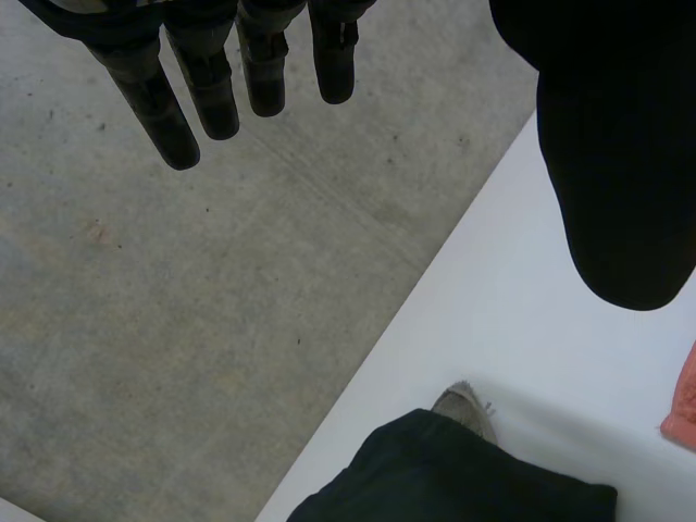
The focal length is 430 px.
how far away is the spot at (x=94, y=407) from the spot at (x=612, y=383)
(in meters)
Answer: 0.59 m
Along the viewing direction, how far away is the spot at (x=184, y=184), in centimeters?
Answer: 59 cm
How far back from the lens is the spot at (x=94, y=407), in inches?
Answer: 22 in
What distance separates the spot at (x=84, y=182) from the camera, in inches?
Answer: 22 in
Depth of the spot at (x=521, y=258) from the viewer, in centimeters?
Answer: 46 cm
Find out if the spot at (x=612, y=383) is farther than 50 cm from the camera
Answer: Nope
